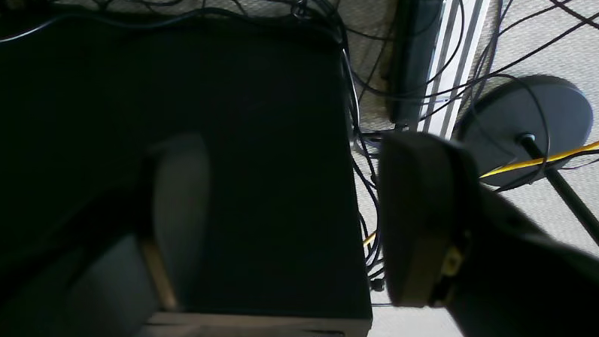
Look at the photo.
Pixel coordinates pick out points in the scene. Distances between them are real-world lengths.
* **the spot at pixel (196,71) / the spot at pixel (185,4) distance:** 17.1 centimeters
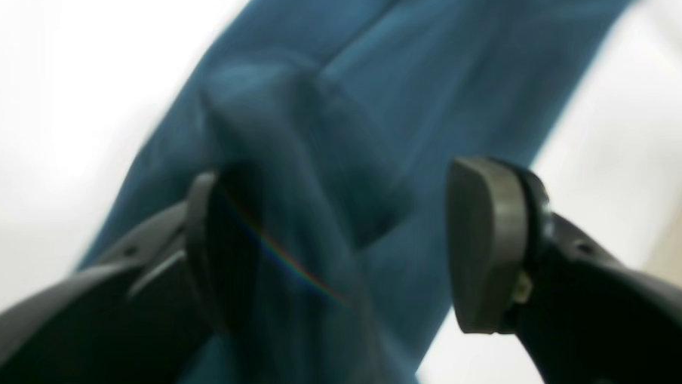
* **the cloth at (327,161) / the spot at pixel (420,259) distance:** 6.1 centimeters
